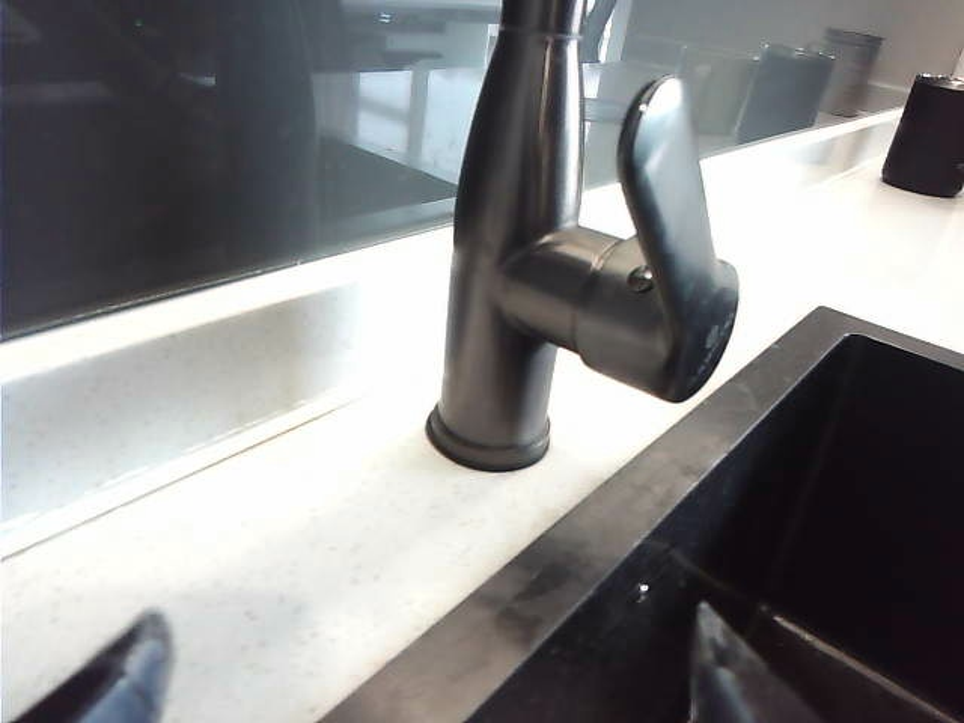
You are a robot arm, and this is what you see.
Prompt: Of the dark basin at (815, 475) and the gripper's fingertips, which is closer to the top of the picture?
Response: The dark basin at (815, 475) is nearer the top of the picture than the gripper's fingertips.

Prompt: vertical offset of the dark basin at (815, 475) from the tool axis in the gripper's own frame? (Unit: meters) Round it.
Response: Shift 0.18 meters down.

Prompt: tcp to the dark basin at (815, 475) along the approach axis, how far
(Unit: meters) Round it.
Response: Approx. 0.26 meters.

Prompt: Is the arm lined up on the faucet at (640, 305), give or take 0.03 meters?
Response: No

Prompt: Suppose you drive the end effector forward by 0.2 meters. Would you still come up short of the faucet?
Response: No

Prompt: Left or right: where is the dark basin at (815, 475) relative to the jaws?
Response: I'm going with right.

